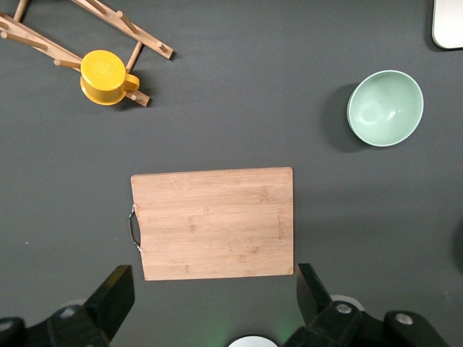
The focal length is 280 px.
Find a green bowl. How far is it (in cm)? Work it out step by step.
Position in the image: (385, 106)
Edge pixels: (360, 83), (410, 133)
Size in the image = √((410 - 360)² + (133 - 83)²) = 71 px
Actual size ≈ 13.1 cm
Distance from the camera = focal length · actual size / size in the image = 280 · 13.1 / 71 = 51.7 cm
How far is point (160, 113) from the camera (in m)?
0.561
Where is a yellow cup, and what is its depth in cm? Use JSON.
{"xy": [105, 79], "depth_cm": 44.8}
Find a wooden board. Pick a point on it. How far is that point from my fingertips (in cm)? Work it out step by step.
Where the fingertips would meet: at (216, 282), depth ≈ 16.4 cm
Wooden board: at (211, 224), depth ≈ 59.2 cm
Forward = object depth - fingertip depth = 59.2 - 16.4 = 42.8 cm
Right of the fingertips ≈ -3.6 cm
Down from the fingertips ≈ 3.9 cm
Total distance = √(forward² + right² + down²) = √(42.8² + (-3.6)² + 3.9²) = 43.1 cm
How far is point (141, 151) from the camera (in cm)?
57.6
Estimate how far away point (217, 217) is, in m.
0.589
